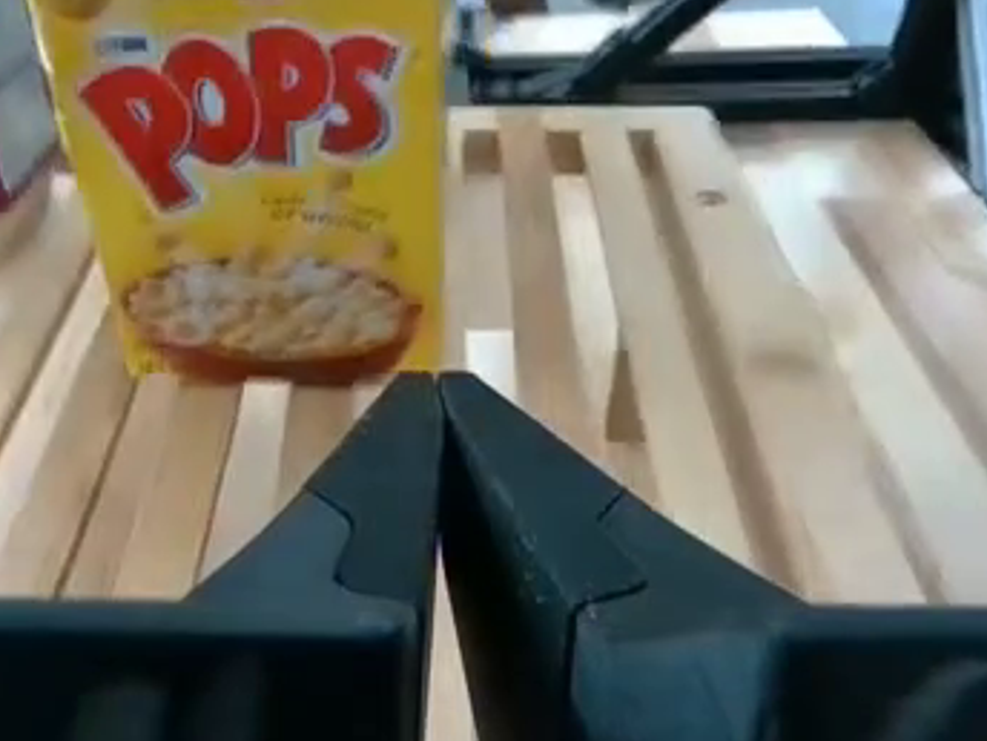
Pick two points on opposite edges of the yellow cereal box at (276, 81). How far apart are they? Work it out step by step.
Actual size ~ 7.1 cm
Endpoints: (55, 81), (440, 81)
Size in pixels = 440 - 55 = 385 px
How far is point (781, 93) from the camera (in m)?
0.636
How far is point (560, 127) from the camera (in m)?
0.318
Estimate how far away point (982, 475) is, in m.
0.399
